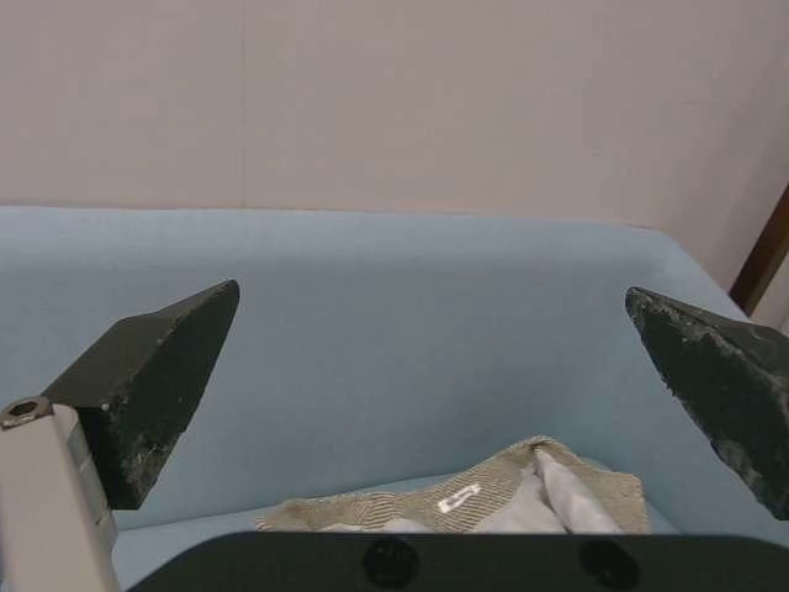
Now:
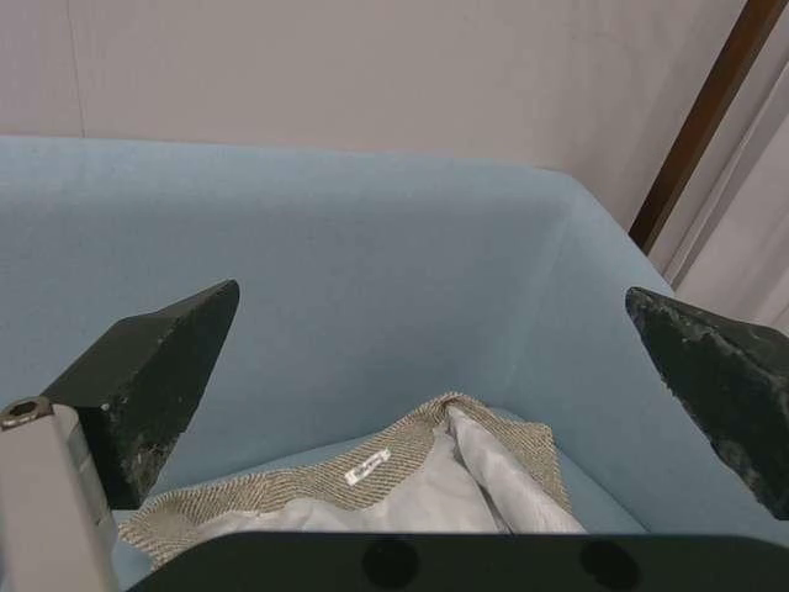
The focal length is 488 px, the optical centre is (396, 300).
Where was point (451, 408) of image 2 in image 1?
[539, 451]
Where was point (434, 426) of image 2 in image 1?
[523, 466]
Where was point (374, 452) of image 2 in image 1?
[465, 485]
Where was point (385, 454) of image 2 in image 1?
[475, 488]
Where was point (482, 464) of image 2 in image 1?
[568, 506]
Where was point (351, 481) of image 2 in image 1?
[444, 510]
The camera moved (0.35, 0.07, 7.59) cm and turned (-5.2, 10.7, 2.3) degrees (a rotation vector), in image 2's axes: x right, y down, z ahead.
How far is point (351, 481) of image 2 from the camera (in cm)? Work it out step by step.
Match in image 1: (444, 510)
Lens distortion: small
With the camera's turn undone = (444, 510) rotated by (5.2, -10.7, -2.3) degrees = (360, 459)
Shift in y = 459 - 481 = -22 px
Pixels from centre = 459 - 300 = 159 px
Depth = (focal length * move down - pixels from centre * move ahead) / shift = (488 * 0.07 - 159 * 7.59) / (-22) = (34.16 - 1206.81) / (-22) = -1172.65 / (-22) = 53.3 cm
